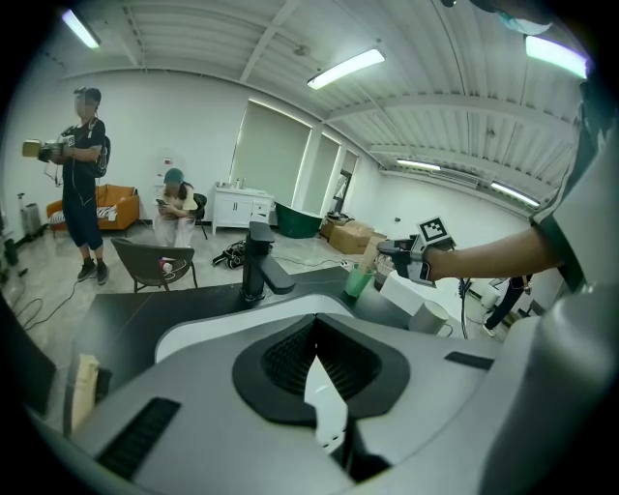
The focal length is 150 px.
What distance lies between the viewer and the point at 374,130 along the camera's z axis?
2756 mm

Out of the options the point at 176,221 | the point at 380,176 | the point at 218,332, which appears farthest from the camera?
the point at 380,176

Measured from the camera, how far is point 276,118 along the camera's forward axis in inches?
94.26

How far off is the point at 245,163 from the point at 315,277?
2898mm

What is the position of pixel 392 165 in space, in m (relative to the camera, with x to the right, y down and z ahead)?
(2.871, -2.755, 4.439)

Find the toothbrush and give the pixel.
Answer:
[85,382]

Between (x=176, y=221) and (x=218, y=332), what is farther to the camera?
(x=176, y=221)

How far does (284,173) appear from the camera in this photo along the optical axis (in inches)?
121.58

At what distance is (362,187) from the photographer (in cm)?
451.2

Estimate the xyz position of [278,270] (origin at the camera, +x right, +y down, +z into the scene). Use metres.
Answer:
(-0.063, 0.051, 0.271)

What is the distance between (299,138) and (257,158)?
42.60 inches

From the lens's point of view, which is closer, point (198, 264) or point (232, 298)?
point (232, 298)

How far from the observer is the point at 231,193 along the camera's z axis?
2125 millimetres

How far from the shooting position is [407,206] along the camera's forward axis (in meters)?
4.181

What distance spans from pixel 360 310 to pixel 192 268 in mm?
1275

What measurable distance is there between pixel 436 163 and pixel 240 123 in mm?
4370

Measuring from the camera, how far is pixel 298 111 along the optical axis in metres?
2.514

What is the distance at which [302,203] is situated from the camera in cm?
355.9
